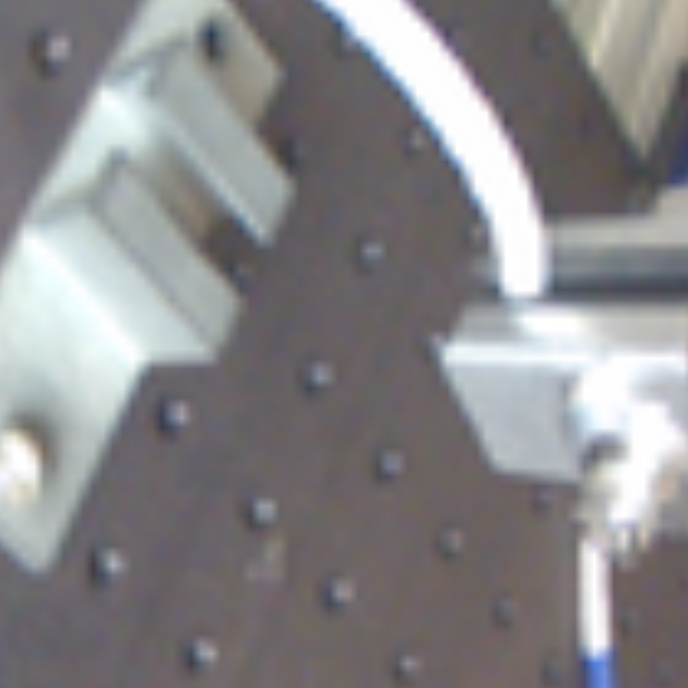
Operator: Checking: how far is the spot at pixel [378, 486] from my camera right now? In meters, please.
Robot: Roughly 0.227 metres.
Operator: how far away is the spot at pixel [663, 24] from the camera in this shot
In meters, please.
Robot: 0.333 metres.
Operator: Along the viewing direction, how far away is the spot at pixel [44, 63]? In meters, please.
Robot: 0.177 metres from the camera.
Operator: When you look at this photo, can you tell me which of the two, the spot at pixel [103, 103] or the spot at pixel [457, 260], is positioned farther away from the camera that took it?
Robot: Farther: the spot at pixel [457, 260]
